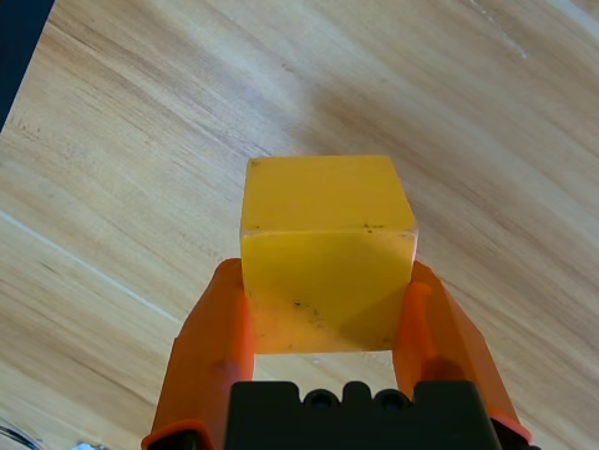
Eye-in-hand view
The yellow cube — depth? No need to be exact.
12 cm.
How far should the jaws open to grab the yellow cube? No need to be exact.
4 cm.
